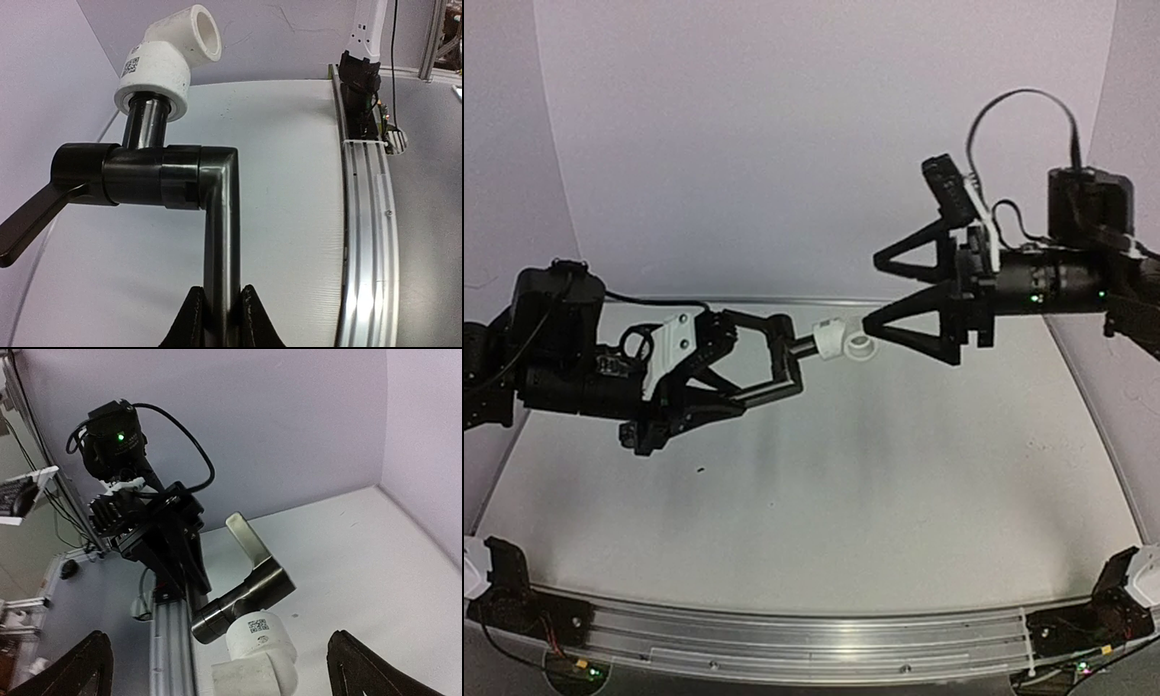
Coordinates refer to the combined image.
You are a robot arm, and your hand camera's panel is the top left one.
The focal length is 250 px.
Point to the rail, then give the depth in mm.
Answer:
(364, 218), 377 mm

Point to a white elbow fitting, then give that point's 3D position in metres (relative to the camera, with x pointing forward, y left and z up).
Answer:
(174, 60), at (0.109, 0.024, 0.052)

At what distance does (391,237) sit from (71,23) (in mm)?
1026

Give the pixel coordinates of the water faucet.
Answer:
(220,218)

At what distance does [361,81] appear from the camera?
41.9 cm

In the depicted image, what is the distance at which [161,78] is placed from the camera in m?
0.103

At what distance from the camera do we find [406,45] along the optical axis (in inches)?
19.76

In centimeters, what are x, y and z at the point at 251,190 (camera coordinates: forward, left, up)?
(48.7, -5.3, -4.1)

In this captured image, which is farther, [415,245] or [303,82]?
[303,82]

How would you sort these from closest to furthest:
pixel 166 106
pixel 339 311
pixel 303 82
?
1. pixel 166 106
2. pixel 339 311
3. pixel 303 82

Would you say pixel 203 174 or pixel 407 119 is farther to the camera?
pixel 407 119

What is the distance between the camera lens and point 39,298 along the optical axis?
0.434 meters

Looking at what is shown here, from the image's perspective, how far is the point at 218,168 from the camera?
0.093 meters

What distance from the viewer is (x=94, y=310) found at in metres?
0.398

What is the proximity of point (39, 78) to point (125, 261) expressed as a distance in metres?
0.569

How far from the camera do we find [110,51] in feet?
2.494

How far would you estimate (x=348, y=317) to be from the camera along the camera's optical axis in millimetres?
292

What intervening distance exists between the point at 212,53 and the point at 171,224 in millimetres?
413

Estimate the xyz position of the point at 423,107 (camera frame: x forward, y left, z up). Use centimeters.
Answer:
(48.1, -51.9, 16.0)

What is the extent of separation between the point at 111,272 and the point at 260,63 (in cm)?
68.2
